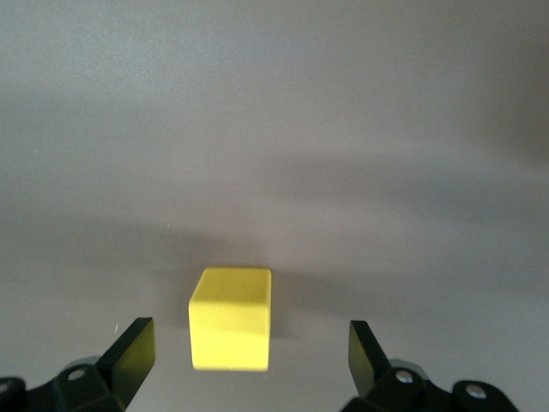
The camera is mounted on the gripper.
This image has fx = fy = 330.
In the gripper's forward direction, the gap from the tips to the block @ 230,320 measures 0.039 m.
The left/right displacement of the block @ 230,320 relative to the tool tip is 0.017 m left.
